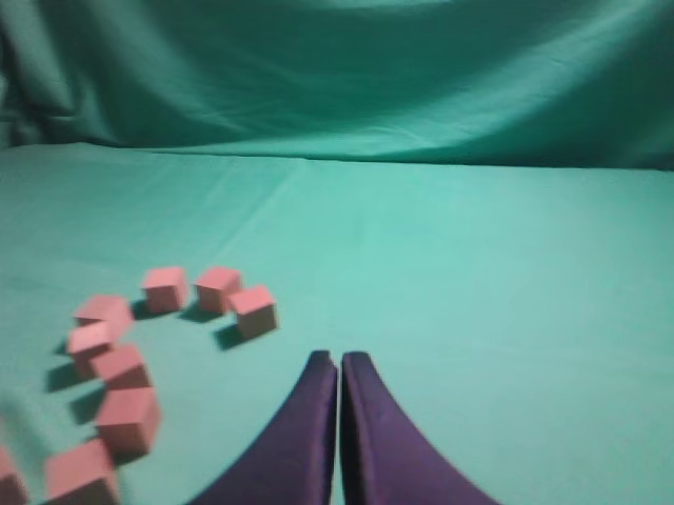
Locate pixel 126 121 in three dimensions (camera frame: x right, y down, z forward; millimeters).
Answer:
(-367, -193, 898)

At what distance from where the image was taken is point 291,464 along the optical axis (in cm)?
7.4

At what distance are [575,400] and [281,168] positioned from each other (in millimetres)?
504

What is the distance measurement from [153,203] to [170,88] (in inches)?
10.06

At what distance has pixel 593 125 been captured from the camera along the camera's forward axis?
63.8cm

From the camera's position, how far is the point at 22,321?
477 mm

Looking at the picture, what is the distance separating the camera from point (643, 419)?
0.322 m

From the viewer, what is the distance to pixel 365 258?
0.506 meters

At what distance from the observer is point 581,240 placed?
0.502 m

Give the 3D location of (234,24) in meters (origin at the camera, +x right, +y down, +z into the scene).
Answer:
(-0.152, -0.302, 0.752)

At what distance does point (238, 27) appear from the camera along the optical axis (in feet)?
2.469

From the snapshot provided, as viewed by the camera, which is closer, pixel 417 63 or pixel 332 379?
pixel 332 379

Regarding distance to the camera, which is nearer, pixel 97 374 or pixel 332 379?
pixel 332 379

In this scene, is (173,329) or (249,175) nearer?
(173,329)

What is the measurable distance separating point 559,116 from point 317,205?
1.055ft

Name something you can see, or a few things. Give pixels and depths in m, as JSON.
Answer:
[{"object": "cubes", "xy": [253, 311], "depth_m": 0.415}]

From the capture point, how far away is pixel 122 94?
2.853 feet

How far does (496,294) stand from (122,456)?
0.305m
